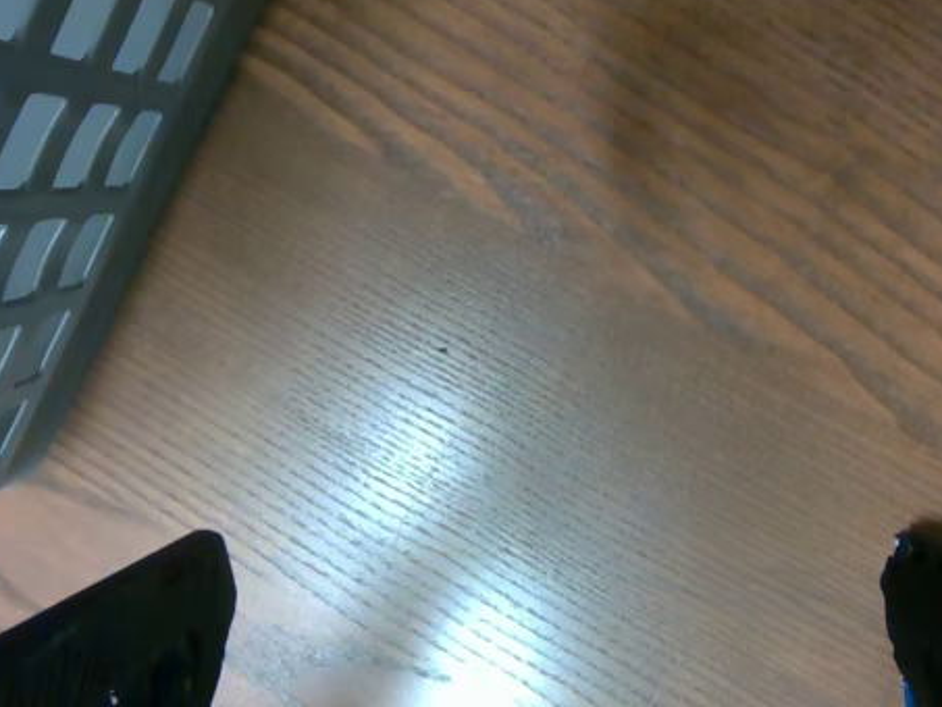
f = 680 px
The gripper must shift which way to line up with the grey slatted plastic basket at pixel 59,59, left or right? Tell me briefly.
Left, I think.
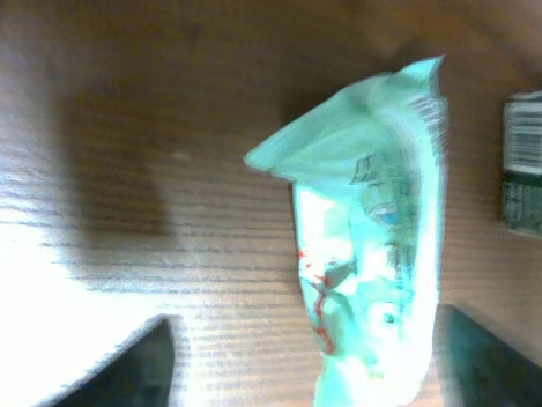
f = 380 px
The gripper must shift which way to line up with the pale green packet at pixel 357,152, left or right? Tell me briefly.
Right, I think.
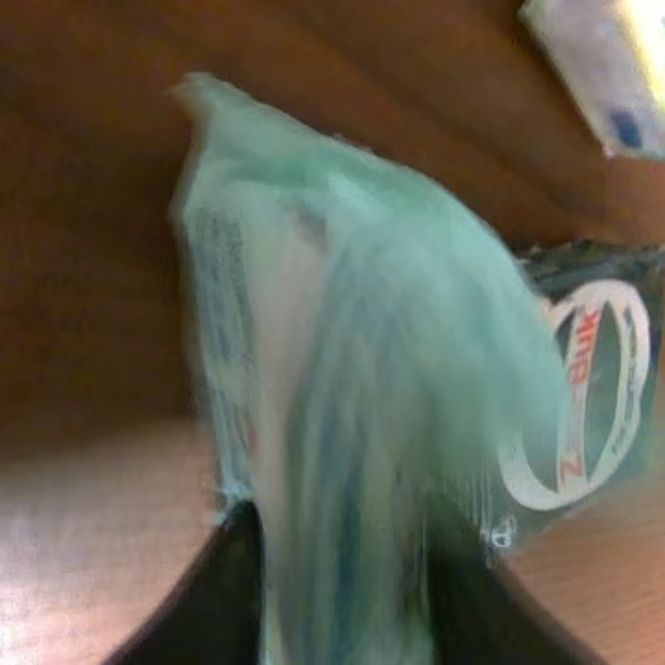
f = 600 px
The gripper must shift which way to line up with the pale green packet at pixel 652,56, left or right? Tell me briefly.
Right, I think.
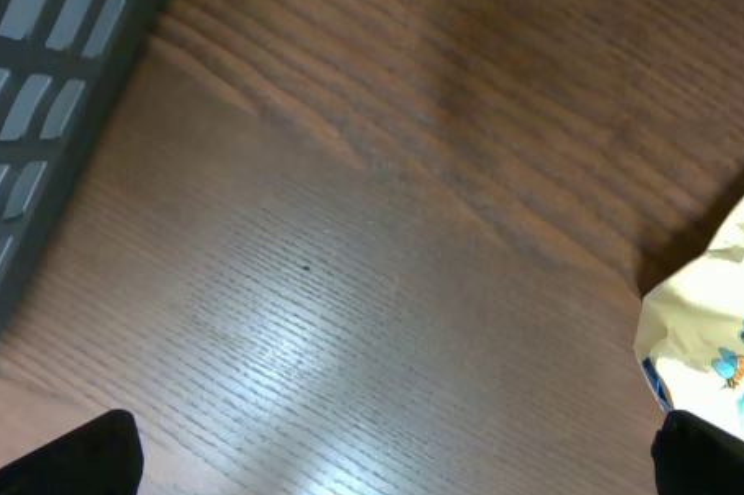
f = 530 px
The gripper must shift which way to line up with the grey basket at pixel 4,38, left or right? Tell me briefly.
Left, I think.
